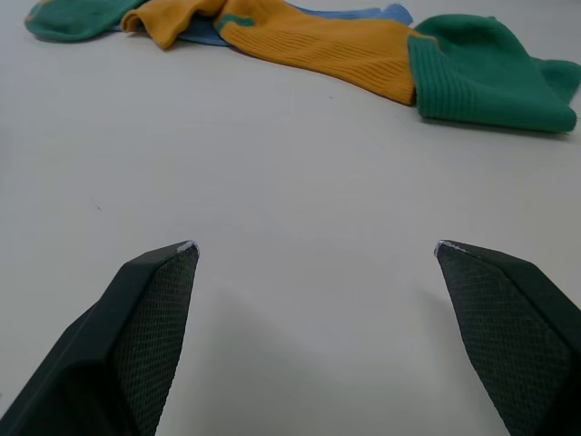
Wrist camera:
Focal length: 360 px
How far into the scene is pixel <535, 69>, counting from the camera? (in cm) around 21.0 centimetres
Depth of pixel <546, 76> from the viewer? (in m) around 0.224 metres
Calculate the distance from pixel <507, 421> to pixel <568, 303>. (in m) around 0.027 metres
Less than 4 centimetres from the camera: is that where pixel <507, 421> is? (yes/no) no
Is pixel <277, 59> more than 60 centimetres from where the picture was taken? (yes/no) no
